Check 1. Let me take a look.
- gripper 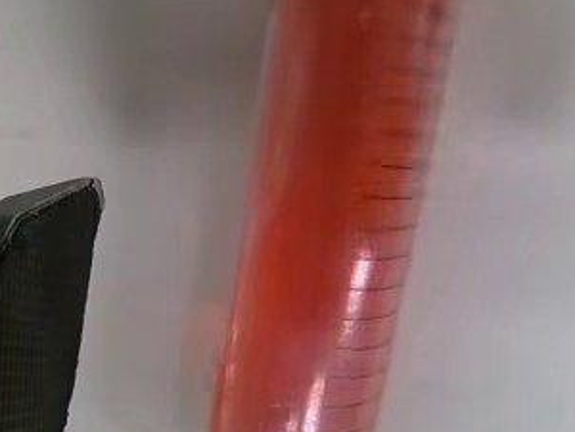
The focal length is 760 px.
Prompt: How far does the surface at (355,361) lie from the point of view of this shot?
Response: roughly 12.1 cm

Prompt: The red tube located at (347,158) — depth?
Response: roughly 11.0 cm

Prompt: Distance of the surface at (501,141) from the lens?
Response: roughly 12.7 cm

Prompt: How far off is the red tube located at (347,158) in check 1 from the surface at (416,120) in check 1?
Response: roughly 1.2 cm

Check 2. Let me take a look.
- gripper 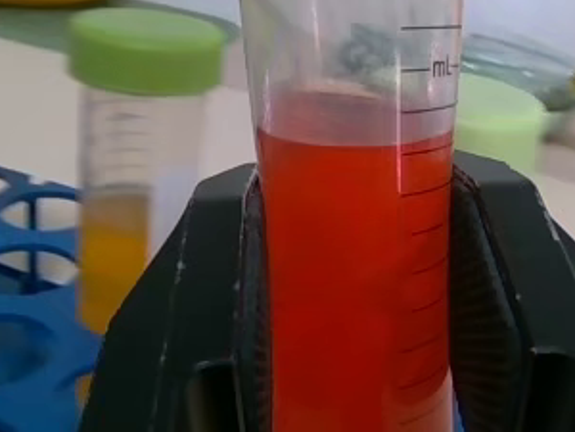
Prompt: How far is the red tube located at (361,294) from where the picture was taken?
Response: roughly 8.7 cm

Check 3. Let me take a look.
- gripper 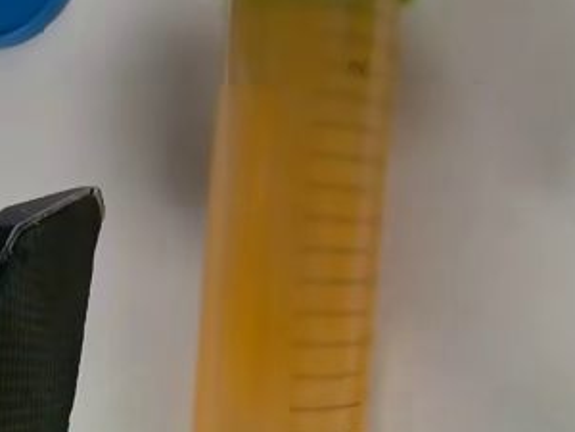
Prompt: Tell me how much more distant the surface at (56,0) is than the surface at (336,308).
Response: roughly 2.5 cm

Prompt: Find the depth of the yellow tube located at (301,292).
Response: roughly 11.6 cm

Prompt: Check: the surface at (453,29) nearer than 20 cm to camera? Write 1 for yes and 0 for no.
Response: 1

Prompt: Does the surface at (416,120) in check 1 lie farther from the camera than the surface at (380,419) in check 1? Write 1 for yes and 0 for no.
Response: 0

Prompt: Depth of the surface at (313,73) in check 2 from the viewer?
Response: roughly 8.1 cm

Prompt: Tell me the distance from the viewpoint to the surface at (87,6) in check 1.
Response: roughly 12.3 cm

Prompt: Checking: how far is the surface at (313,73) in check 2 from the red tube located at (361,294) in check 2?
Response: roughly 2.5 cm

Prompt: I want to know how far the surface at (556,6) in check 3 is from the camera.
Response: roughly 13.4 cm

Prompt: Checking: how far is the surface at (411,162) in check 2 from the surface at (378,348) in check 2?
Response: roughly 2.2 cm

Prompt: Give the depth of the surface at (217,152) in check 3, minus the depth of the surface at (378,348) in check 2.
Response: 3.2 cm

